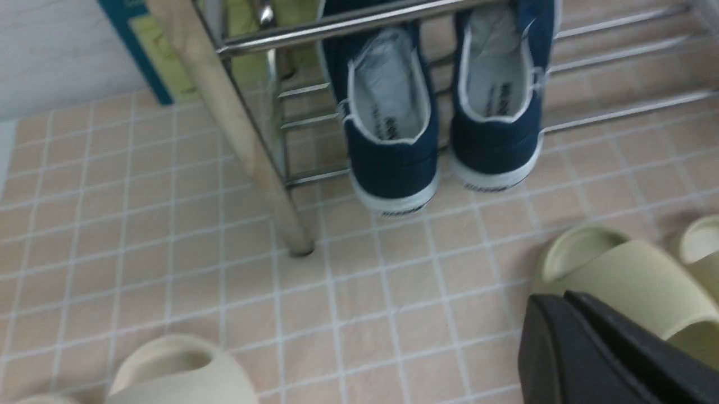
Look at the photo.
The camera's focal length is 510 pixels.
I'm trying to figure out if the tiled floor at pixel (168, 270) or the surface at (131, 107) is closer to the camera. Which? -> The tiled floor at pixel (168, 270)
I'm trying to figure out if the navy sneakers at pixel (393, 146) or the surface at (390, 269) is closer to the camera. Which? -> The navy sneakers at pixel (393, 146)
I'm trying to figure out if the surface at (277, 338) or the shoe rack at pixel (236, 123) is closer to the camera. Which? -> The shoe rack at pixel (236, 123)
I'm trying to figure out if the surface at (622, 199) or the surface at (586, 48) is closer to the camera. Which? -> The surface at (622, 199)
